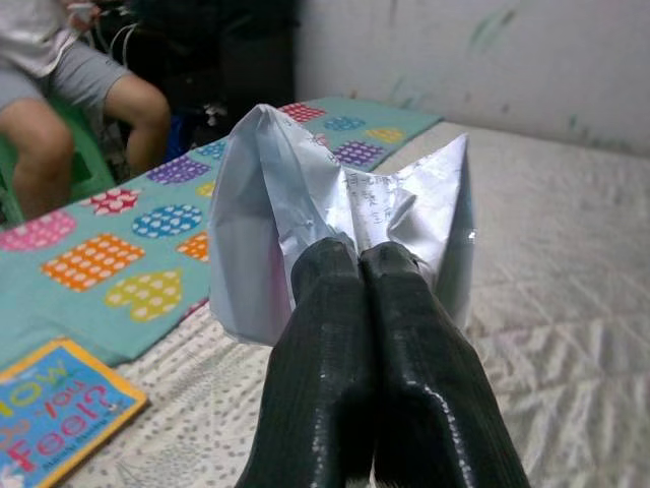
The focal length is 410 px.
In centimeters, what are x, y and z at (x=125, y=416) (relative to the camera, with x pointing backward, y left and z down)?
(-48.2, 23.4, 20.2)

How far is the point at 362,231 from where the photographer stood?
4.75 inches

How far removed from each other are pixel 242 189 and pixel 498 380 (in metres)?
0.504

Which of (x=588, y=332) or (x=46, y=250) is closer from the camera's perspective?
(x=588, y=332)

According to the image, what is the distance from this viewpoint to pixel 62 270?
714 mm

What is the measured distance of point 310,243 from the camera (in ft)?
0.391

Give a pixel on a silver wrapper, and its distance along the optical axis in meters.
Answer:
(305, 214), 0.123 meters

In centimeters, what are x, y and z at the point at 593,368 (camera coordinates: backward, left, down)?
(-53.8, -35.0, 16.3)

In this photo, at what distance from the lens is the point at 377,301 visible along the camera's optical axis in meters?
0.075

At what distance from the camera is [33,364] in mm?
539

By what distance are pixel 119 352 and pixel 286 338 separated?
581 mm

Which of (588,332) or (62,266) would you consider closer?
(588,332)

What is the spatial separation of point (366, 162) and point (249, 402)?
720mm

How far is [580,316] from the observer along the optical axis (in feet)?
2.022

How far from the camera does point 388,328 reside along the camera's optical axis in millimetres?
67

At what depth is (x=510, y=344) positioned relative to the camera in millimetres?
573

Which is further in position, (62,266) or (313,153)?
(62,266)

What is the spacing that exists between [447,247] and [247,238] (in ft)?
0.201
